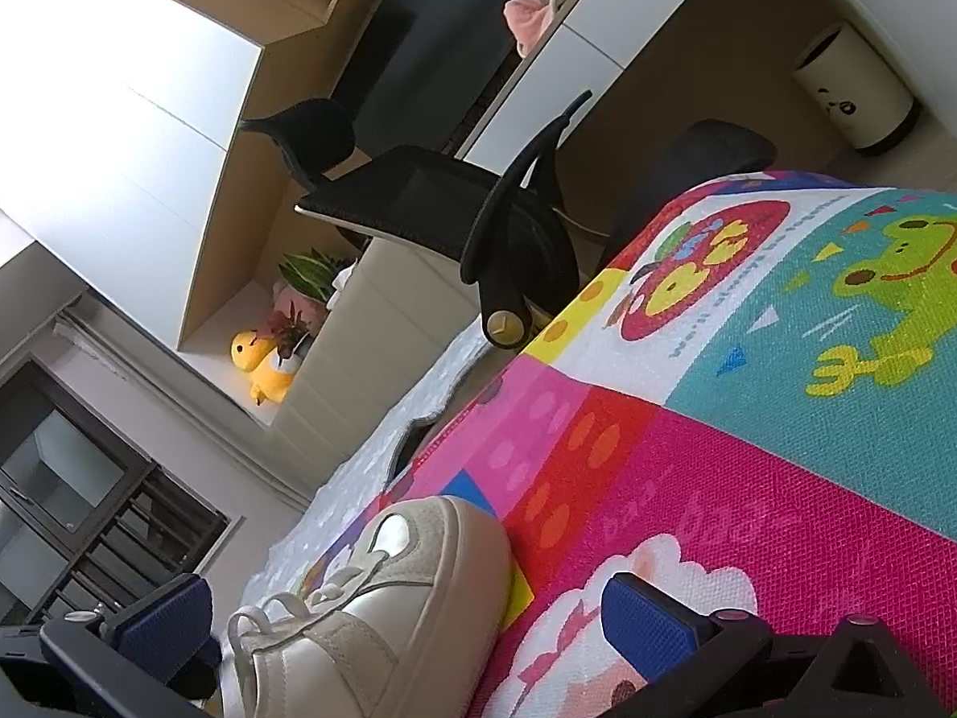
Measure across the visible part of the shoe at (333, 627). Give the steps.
Real size ≈ 11.8 cm
Opposite edges: (226, 636), (504, 615)
Size in the image = √((504 - 226)² + (636 - 615)²) = 279 px
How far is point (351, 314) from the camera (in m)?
1.680
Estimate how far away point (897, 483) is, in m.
0.101
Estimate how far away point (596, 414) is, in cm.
29.5
